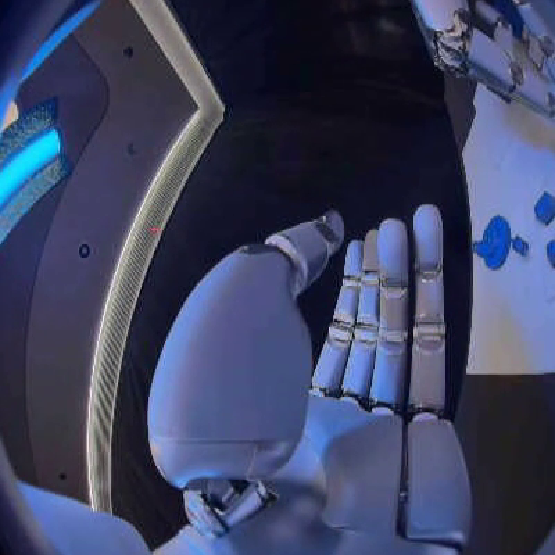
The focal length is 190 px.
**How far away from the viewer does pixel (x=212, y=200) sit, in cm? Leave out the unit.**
116

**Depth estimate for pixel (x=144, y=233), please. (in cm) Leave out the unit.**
131

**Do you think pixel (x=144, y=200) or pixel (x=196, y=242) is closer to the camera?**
pixel (x=196, y=242)

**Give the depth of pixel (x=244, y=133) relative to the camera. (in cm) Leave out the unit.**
123

